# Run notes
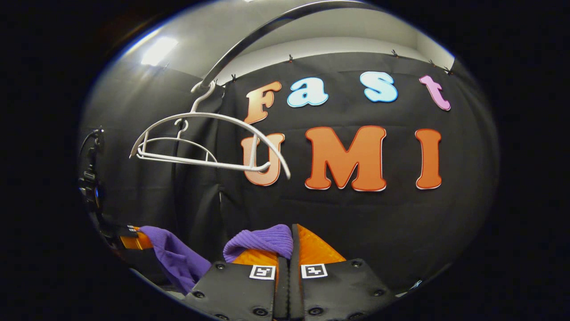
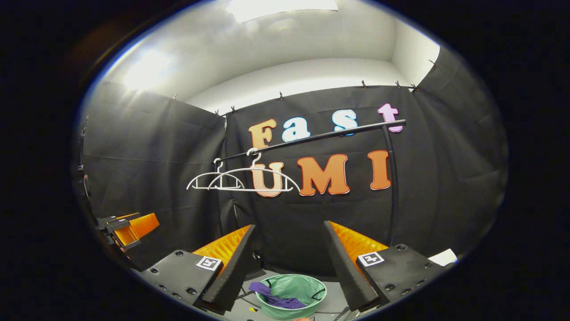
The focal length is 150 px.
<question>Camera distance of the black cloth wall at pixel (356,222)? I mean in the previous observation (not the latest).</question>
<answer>60.3 cm.</answer>
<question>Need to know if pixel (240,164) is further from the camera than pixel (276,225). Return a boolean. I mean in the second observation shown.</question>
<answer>True</answer>
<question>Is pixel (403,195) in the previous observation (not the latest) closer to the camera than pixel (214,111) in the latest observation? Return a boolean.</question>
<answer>True</answer>
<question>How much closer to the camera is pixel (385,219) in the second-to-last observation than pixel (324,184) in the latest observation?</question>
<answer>57.0 cm.</answer>
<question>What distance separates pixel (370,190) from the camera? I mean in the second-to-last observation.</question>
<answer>59.3 cm.</answer>
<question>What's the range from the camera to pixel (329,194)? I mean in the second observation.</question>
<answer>107.9 cm.</answer>
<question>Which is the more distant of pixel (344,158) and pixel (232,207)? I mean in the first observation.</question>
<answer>Pixel (232,207).</answer>
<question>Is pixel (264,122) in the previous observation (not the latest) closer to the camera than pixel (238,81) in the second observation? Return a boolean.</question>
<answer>True</answer>
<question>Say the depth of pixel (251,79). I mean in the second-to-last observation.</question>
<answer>110.2 cm.</answer>
